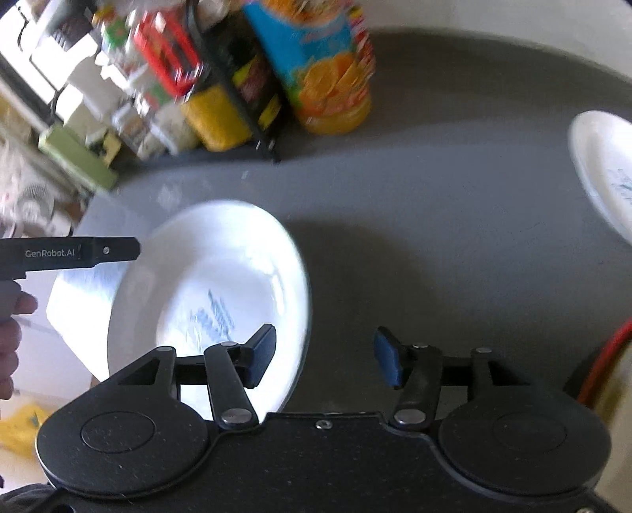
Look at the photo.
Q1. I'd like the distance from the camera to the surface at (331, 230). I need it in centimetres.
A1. The depth is 25.6 centimetres.

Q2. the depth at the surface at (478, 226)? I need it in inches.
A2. The surface at (478, 226) sits about 8.6 inches away.

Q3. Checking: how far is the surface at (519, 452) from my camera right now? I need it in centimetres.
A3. 3.8 centimetres, roughly.

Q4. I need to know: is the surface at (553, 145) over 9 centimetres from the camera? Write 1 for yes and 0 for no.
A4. 1

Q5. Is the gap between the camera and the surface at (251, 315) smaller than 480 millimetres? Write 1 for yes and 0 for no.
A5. 1

